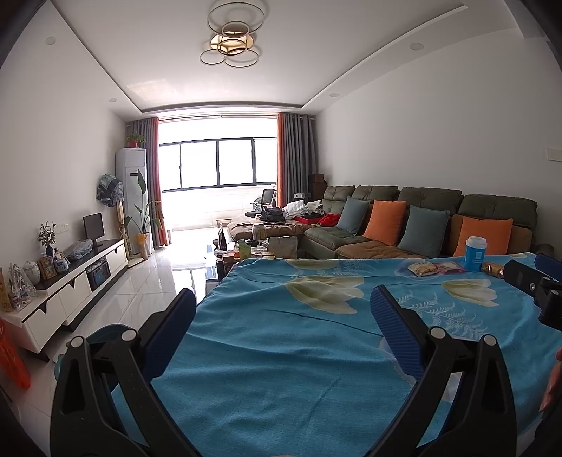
Figure out the depth difference between pixel (x=177, y=103) and the closer pixel (x=424, y=235)
In feet, please. Roughly is fine.
5 ft

From the camera, how far is pixel (x=180, y=237)? In feet, please. Roughly is fine.
14 ft

How far into the scene is pixel (x=198, y=196), counting from the camera? In feet, please. Roughly is fine.
15 ft

Let me know whether pixel (x=302, y=171) is farther from the camera than 30 ft.
Nope

I'd like the distance from the camera to pixel (x=144, y=222). In feet, please. Roughly is fine.
10 ft

